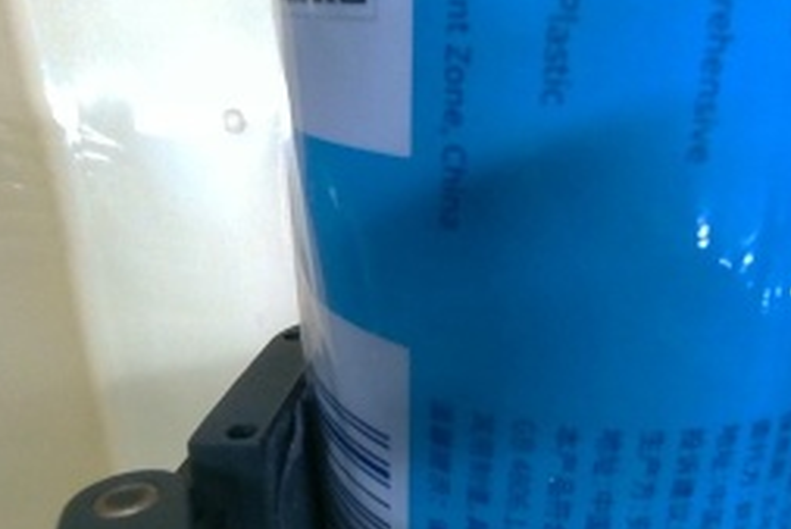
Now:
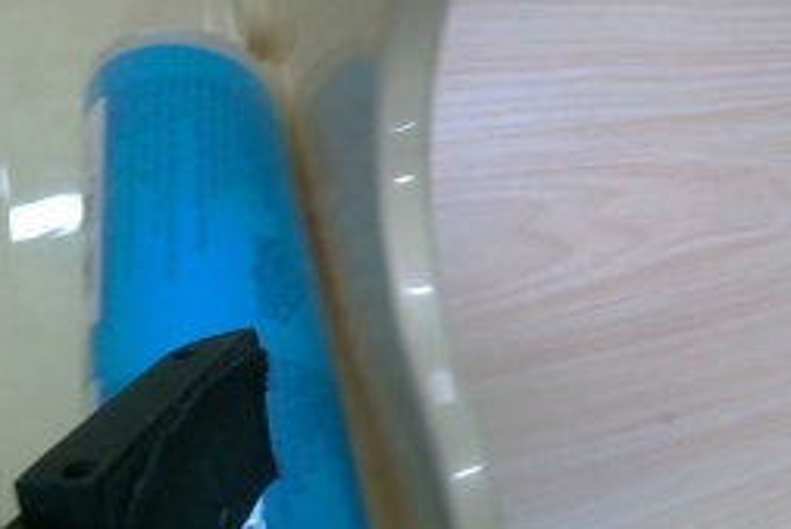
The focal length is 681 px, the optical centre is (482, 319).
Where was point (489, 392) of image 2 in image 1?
hidden
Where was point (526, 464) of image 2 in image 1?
hidden
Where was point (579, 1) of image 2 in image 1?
out of view
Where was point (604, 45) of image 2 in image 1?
out of view
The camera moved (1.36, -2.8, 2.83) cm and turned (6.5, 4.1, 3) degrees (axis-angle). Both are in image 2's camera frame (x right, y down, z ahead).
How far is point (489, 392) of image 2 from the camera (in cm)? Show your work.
Match in image 1: hidden, so can't triangulate
Depth by eye ≈ 28.9 cm
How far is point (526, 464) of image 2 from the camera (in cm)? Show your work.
Match in image 1: hidden, so can't triangulate
Depth by eye ≈ 29.6 cm
